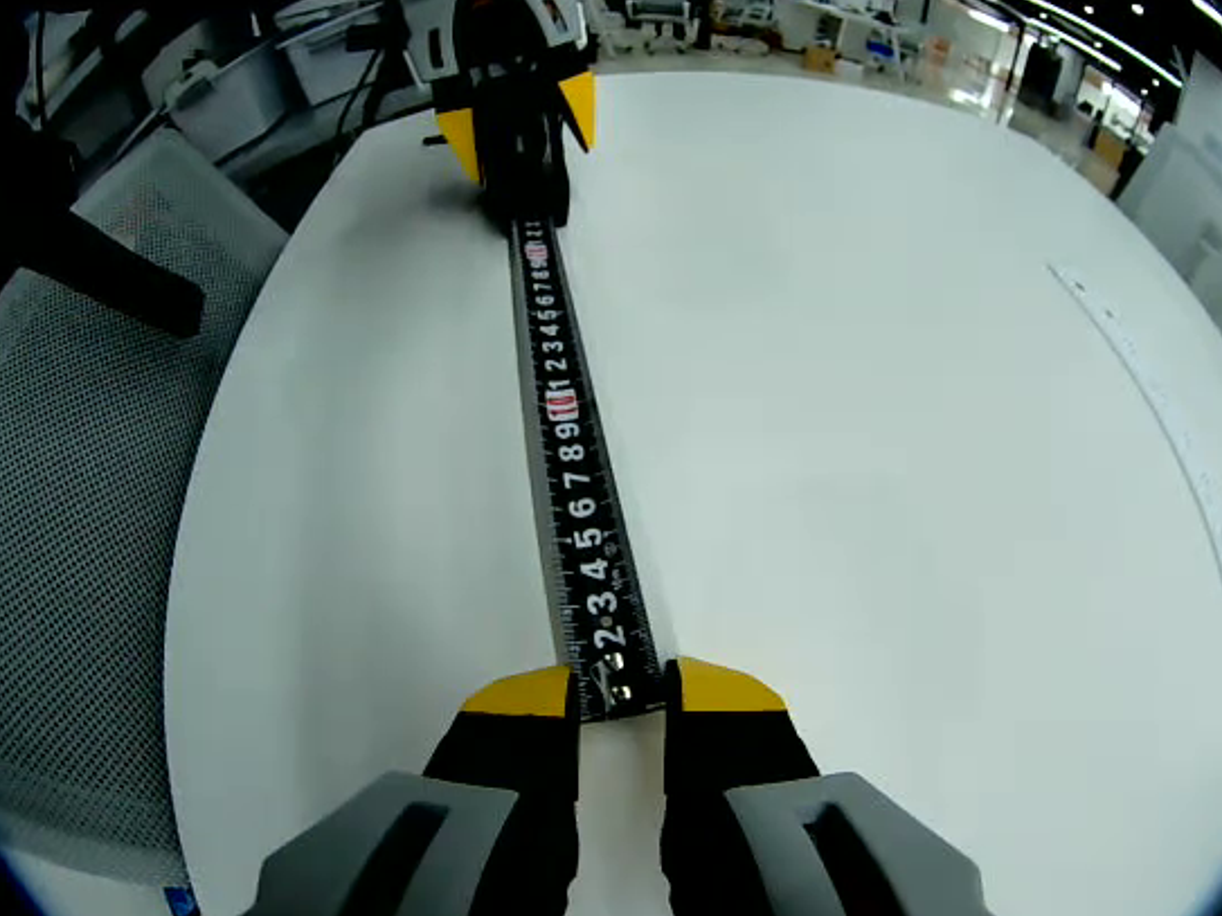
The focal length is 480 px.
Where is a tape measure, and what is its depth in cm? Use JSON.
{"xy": [597, 597], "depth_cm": 12.6}
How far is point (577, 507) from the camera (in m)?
0.144
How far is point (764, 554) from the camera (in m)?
0.144
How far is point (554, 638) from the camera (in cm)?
13.1
